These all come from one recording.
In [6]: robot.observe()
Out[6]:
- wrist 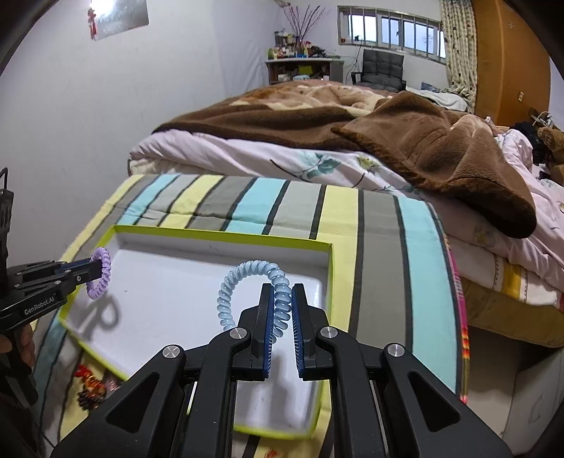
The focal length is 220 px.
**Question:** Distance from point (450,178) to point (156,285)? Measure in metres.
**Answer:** It comes to 0.474 m.

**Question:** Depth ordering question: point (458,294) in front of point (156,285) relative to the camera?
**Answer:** yes

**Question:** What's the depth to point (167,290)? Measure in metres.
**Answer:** 0.193 m, roughly.

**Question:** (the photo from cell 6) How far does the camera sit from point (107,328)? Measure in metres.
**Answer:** Around 0.161 m.

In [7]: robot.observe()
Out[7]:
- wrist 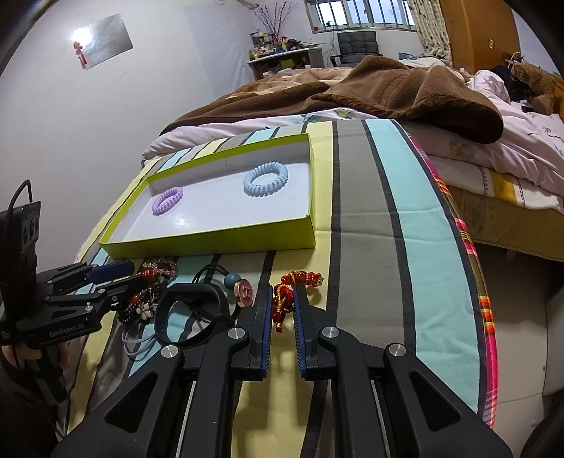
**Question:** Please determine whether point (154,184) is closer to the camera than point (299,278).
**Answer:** no

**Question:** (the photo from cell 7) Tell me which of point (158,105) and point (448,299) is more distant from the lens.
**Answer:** Point (158,105), by depth.

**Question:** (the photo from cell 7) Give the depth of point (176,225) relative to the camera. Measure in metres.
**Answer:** Roughly 0.239 m.

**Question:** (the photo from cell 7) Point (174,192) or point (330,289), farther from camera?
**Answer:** Point (174,192) is further.

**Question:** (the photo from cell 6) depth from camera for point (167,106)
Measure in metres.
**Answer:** The camera is 1.124 m from point (167,106).

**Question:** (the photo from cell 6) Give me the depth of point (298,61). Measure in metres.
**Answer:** Estimated at 1.786 m.

